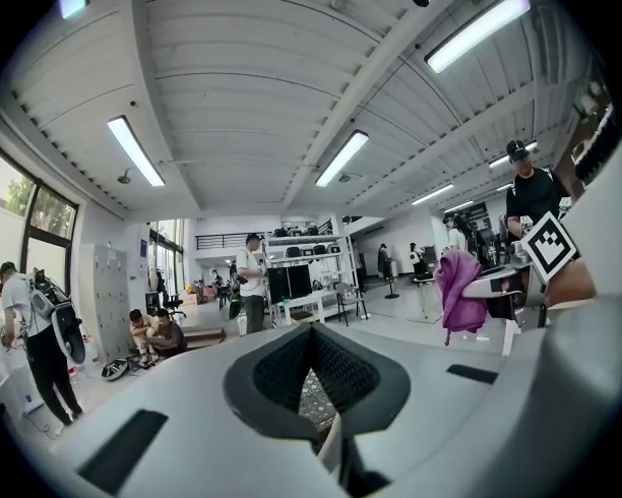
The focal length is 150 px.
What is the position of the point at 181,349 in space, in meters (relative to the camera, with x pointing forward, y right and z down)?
(1.649, -1.920, 1.502)

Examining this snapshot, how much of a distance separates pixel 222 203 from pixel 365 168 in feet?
10.361

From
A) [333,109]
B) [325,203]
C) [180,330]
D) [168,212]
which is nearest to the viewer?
[333,109]

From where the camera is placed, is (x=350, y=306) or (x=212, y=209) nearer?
(x=212, y=209)

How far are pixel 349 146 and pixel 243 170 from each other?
67.65 inches

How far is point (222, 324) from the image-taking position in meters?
2.955

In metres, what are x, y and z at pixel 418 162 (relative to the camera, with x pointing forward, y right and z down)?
(2.404, 2.074, -1.674)

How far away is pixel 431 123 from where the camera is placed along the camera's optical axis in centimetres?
157.5

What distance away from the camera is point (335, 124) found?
1523mm

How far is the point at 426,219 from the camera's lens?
481.3 cm

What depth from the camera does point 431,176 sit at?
3.143 m

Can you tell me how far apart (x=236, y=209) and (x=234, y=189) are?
0.592m

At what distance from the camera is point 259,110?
4.313ft

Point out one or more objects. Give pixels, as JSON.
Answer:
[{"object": "cloth", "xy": [456, 290]}]

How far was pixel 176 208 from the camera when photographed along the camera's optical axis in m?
2.680

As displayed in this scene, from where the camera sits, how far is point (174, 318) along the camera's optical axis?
317.4 centimetres

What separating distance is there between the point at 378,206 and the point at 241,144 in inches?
178.20

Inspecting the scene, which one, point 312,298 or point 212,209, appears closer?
point 312,298
